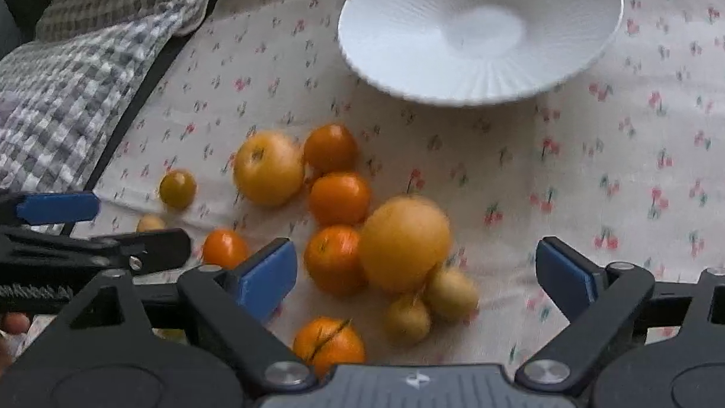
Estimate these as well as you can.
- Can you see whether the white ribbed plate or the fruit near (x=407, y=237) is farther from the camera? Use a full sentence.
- Looking at the white ribbed plate and the fruit near (x=407, y=237), the one further back is the white ribbed plate.
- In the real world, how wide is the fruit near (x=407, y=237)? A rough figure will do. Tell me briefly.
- Width-wise, the fruit near (x=407, y=237) comes in at 2 inches.
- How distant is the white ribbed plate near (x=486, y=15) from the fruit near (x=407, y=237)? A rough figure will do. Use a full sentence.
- The estimated distance from the white ribbed plate near (x=486, y=15) to the fruit near (x=407, y=237) is 8 inches.
